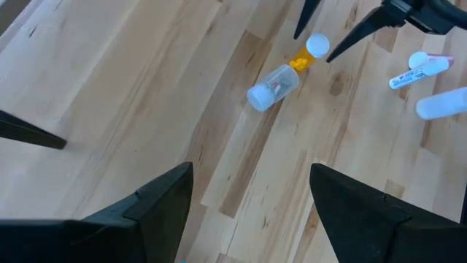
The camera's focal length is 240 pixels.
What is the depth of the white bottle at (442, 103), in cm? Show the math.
Real size ≈ 3.3 cm
Edges: (440, 93), (446, 116)
Apparent size = √((446 − 440)² + (116 − 93)²) = 24 px
Distance from the camera = focal length × real size ÷ apparent size = 240 × 3.3 ÷ 24 = 33.0 cm
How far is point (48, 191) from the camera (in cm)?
24.5
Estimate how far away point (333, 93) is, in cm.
33.6
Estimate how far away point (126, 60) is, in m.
0.283
